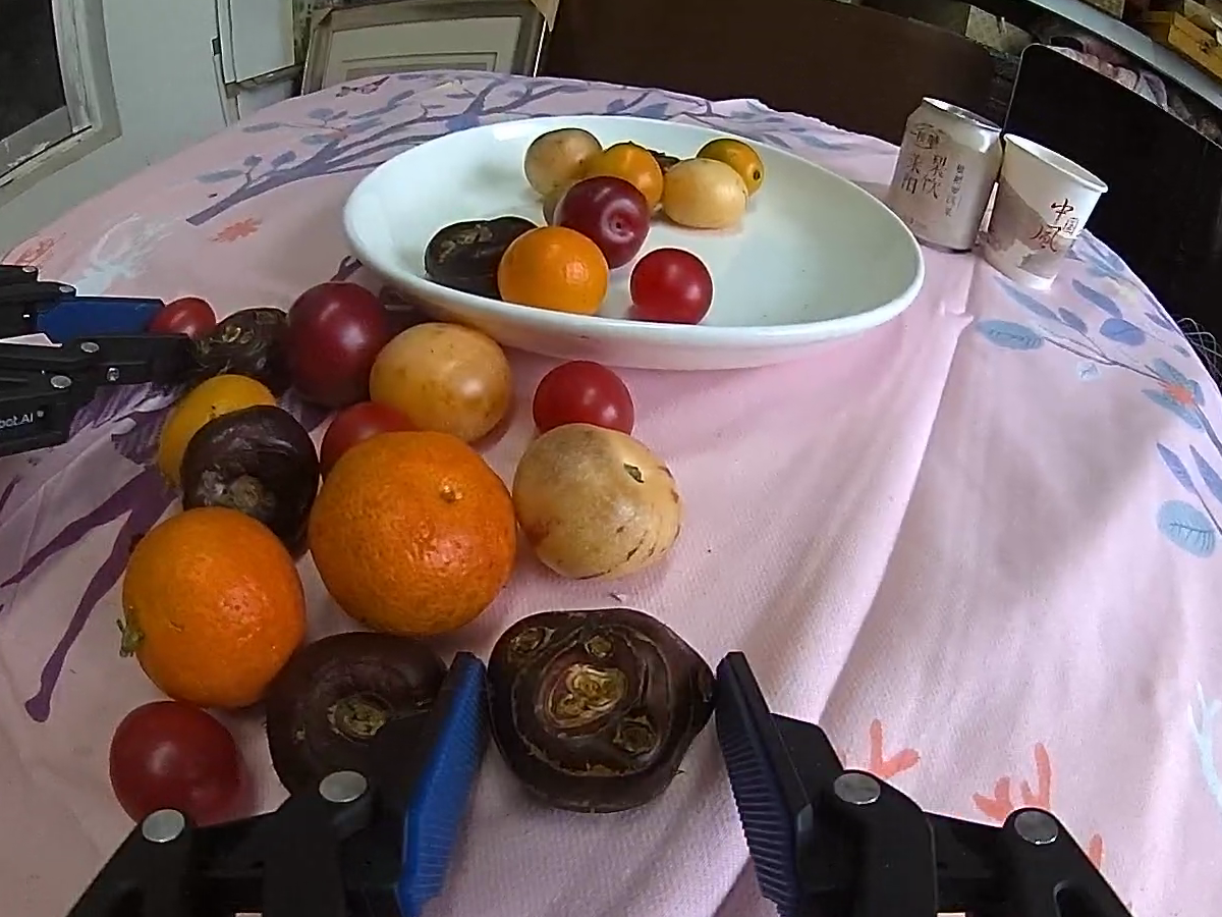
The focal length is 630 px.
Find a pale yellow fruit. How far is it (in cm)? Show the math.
Pixel: (596, 499)
Edge pixels: (573, 424), (620, 577)
Apparent span = √((620 - 573)² + (577 - 424)²) = 160 px
Physical span ≈ 3.7 cm
Distance from the camera = focal length · physical span / apparent span = 630 · 3.7 / 160 = 14.6 cm
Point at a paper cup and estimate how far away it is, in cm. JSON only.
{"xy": [1044, 216], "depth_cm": 27.3}
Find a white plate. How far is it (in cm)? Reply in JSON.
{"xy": [813, 295], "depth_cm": 24.9}
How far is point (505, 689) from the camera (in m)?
0.112
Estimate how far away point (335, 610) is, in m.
0.144
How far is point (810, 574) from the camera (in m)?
0.162
